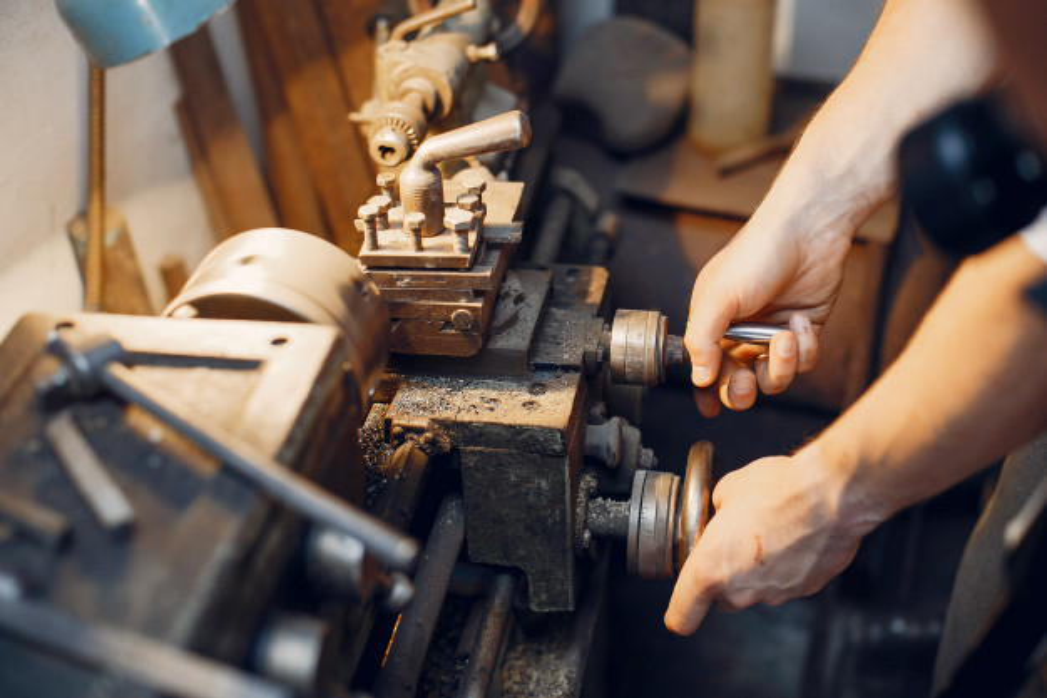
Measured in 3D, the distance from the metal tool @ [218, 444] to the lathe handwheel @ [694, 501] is 13.7 inches.
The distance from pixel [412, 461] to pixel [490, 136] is 8.6 inches.
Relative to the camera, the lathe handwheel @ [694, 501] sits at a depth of 36.0 inches.
